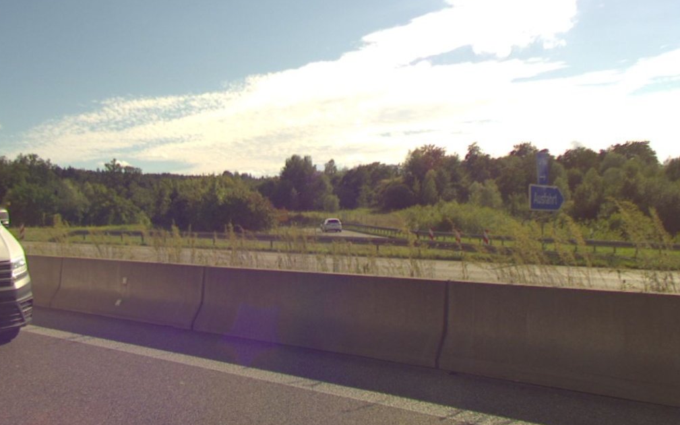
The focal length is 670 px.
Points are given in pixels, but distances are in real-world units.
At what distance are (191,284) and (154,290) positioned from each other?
2.58 feet

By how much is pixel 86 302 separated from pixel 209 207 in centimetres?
4217

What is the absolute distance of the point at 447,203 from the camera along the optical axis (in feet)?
219

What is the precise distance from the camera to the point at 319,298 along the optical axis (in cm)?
763

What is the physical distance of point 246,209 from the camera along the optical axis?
171 feet

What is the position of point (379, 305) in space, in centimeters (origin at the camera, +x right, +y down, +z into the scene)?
(39, 95, 712)

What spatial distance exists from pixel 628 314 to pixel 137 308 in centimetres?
638

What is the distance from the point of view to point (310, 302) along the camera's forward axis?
7.72 meters

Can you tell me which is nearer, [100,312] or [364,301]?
[364,301]

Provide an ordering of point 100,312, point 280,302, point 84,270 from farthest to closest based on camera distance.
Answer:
point 84,270
point 100,312
point 280,302

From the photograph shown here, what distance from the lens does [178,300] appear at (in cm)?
902

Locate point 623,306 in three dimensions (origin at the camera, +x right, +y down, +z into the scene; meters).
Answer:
(2.32, 0.75, 5.84)

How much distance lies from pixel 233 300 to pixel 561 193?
21997 millimetres

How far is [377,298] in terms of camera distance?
7.22 m

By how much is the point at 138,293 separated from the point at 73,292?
164cm

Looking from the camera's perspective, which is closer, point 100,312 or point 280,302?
point 280,302

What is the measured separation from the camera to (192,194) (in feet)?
209

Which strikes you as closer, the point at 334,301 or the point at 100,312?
the point at 334,301

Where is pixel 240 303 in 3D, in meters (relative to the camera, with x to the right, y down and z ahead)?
(-1.26, 1.11, 8.33)

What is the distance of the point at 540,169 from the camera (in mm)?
26564

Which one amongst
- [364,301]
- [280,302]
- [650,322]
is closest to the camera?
[650,322]

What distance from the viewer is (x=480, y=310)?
257 inches

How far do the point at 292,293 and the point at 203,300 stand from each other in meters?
1.53
